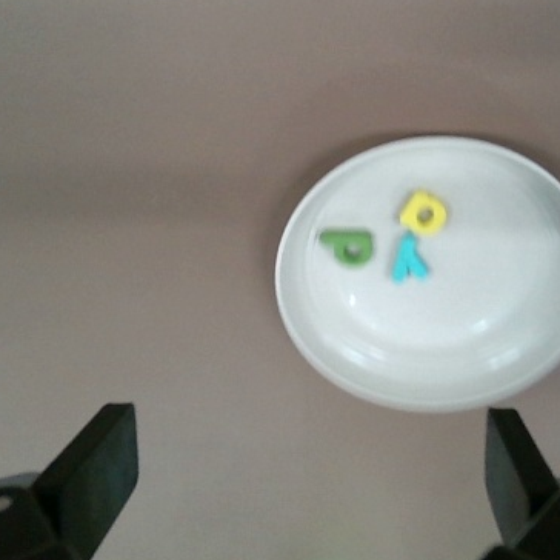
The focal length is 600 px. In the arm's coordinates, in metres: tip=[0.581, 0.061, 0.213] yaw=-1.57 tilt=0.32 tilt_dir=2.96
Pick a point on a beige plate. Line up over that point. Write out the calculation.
Beige plate: at (506, 296)
Going straight down, the gripper lands at: (352, 166)
Offset right in the picture ~ 0.100 m
Offset up in the picture ~ -0.097 m
Picture right, in the arm's axes = (cos(yaw), sin(yaw)) = (cos(-1.57), sin(-1.57)) = (0.001, -1.000)
Picture up, in the arm's axes = (-sin(yaw), cos(yaw)) = (1.000, 0.001)
Move = offset right * picture right + offset up * picture up = 0.100 * (0.001, -1.000) + (-0.097) * (1.000, 0.001) = (-0.097, -0.100) m
Target = tip + move = (0.581, 0.061) + (-0.097, -0.100) = (0.484, -0.039) m
Length of the move = sqrt((-0.097)**2 + (-0.100)**2) = 0.139 m
Already lined up (within 0.02 m)? 0.139 >= 0.02, so no
